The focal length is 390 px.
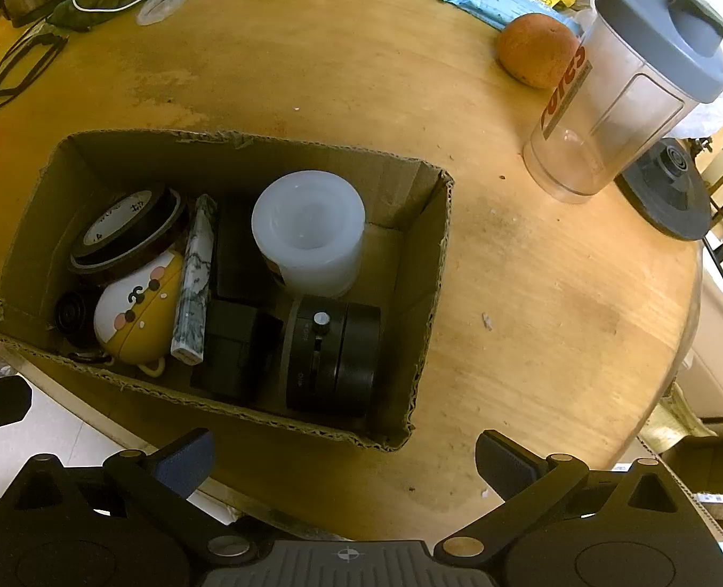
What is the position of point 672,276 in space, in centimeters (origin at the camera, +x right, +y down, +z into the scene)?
(27.7, -2.3, 27.6)

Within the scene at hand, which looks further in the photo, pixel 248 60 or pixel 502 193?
pixel 248 60

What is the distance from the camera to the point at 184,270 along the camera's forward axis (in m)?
0.199

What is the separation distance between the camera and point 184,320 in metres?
0.177

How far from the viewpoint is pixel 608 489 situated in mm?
73

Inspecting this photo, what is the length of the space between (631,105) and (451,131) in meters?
0.147

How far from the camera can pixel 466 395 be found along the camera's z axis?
0.231 meters

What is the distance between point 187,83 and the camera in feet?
0.967

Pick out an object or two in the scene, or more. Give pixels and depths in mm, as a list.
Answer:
- yellow-and-white figurine (138, 307): 185 mm

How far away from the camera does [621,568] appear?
0.041 meters

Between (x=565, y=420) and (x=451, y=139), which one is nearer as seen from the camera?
(x=565, y=420)

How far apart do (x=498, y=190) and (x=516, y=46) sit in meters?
0.155

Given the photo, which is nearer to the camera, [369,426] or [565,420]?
[369,426]

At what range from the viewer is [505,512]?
0.209 ft

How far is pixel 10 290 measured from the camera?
0.526 feet

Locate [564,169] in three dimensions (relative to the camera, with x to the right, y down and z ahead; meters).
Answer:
(0.148, -0.093, 0.256)

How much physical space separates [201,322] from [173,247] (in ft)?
0.174

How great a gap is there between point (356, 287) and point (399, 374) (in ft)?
0.257
